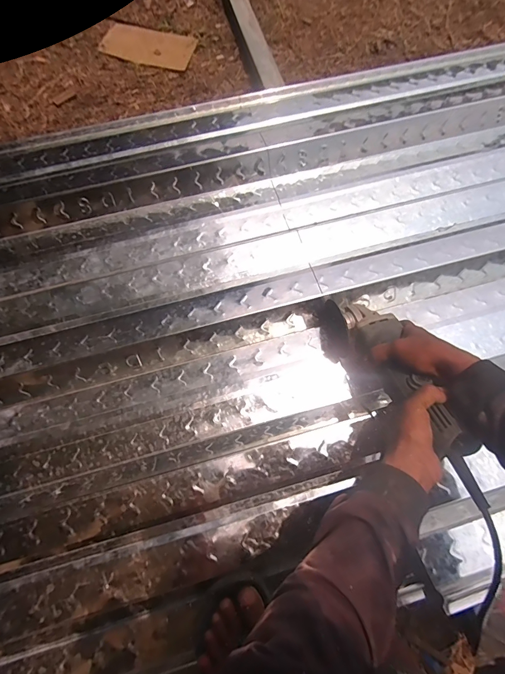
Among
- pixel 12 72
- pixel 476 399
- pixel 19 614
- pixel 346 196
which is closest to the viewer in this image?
pixel 476 399

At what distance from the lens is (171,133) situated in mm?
722

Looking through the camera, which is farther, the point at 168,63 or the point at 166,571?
the point at 168,63

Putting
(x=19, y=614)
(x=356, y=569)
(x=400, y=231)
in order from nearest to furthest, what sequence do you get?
(x=356, y=569)
(x=19, y=614)
(x=400, y=231)

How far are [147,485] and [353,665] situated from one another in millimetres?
315

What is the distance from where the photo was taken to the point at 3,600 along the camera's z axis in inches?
17.46

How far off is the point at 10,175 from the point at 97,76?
1.477 ft

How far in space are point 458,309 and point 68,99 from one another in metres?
1.047

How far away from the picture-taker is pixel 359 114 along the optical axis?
29.03 inches

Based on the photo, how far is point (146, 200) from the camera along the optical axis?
2.296 ft

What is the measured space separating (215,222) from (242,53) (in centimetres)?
59.7

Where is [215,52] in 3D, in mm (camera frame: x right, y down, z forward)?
(-102, -792, 981)

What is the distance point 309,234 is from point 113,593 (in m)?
0.606

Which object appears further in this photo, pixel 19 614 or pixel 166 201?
pixel 166 201

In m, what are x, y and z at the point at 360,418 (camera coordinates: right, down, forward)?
(0.157, 0.119, 0.511)

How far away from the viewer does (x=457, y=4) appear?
3.203ft

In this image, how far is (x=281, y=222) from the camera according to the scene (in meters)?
0.684

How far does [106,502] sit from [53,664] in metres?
0.220

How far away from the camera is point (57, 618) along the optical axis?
0.439m

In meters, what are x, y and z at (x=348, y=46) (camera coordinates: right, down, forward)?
(0.256, -0.777, 0.941)

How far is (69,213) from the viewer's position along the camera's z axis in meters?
0.682

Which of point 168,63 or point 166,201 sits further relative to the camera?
point 168,63

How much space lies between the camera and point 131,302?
592 mm
